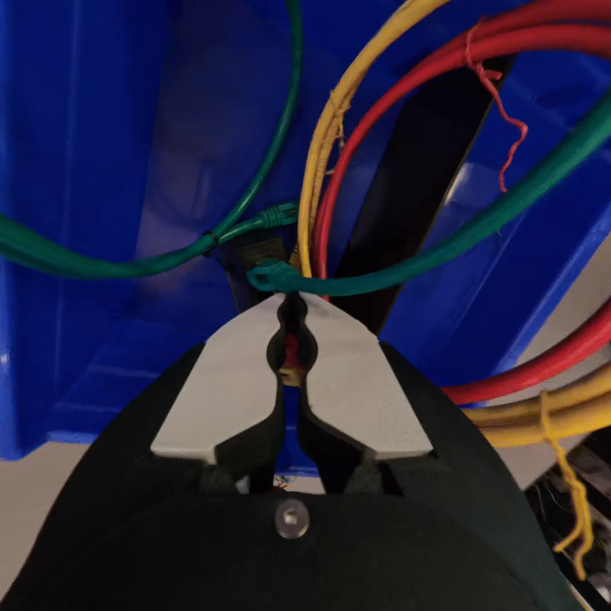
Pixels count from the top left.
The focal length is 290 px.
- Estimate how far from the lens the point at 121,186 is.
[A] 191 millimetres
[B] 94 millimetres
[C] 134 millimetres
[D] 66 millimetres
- [C]
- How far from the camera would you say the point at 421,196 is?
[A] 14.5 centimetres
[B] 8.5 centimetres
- [A]
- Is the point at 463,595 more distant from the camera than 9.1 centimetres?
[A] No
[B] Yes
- [A]
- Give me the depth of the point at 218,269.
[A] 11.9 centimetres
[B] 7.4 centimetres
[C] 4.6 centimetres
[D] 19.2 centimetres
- [D]
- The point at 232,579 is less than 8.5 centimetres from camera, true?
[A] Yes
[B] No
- [A]
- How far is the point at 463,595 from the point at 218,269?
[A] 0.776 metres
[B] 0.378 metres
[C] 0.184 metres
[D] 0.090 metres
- [C]
